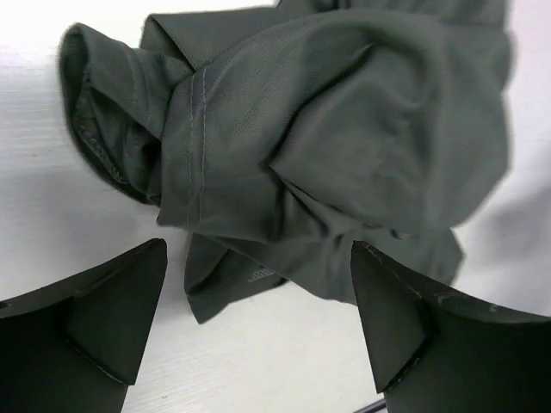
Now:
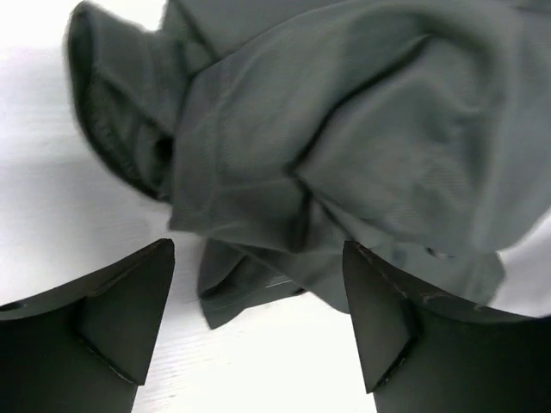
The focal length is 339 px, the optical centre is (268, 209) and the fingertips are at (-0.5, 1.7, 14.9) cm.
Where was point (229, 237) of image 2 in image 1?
[214, 231]
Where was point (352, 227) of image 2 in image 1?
[324, 215]
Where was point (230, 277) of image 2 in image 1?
[215, 272]
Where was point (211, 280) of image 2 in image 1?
[197, 276]
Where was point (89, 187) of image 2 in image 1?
[78, 194]
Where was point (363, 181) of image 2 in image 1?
[330, 171]
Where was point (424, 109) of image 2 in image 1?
[374, 107]
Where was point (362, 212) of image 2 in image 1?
[331, 200]
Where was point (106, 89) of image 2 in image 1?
[94, 101]
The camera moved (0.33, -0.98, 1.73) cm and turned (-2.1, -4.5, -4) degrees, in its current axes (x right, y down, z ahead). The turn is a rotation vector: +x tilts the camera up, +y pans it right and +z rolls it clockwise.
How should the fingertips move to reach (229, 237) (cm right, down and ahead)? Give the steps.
Match in image 1: (214, 231)
Lens distortion: small
Corrected for the turn = (214, 231) rotated by (2.1, 4.5, 4) degrees = (240, 216)
Parallax in y = 216 - 237 = -21 px
Pixels from centre = 216 - 209 = 7 px
Depth = (focal length · move down - pixels from centre · move ahead) / parallax = (339 · (-0.98) - 7 · 1.73) / (-21) = (-332.22 - 12.11) / (-21) = -344.33 / (-21) = 16.4 cm
Right of the camera = (x - centre x) · depth / focal length = (229 - 268) · 16.4 / 339 = -1.9 cm
Down from the camera = (y - centre y) · depth / focal length = (237 - 209) · 16.4 / 339 = 1.4 cm
Offset = (right, down, depth) - fingertips = (-1.9, 1.4, 16.4) - (-0.5, 1.7, 14.9) = (-1.4, -0.3, 1.5) cm
Would the fingertips close on that exact spot? maybe
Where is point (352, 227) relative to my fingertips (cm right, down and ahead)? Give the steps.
Match in image 1: (324, 215)
Lens distortion: small
Corrected for the turn = (324, 215) rotated by (2.1, 4.5, 4) degrees = (352, 207)
Parallax in y = 207 - 227 = -20 px
Pixels from centre = 207 - 209 = -2 px
Depth = (focal length · move down - pixels from centre · move ahead) / parallax = (339 · (-0.98) - (-2) · 1.73) / (-20) = (-332.22 - (-3.46)) / (-20) = -328.76 / (-20) = 16.4 cm
Right of the camera = (x - centre x) · depth / focal length = (352 - 268) · 16.4 / 339 = 4.1 cm
Down from the camera = (y - centre y) · depth / focal length = (227 - 209) · 16.4 / 339 = 0.9 cm
Offset = (right, down, depth) - fingertips = (4.1, 0.9, 16.4) - (-0.5, 1.7, 14.9) = (4.6, -0.8, 1.5) cm
Would the fingertips close on that exact spot? no
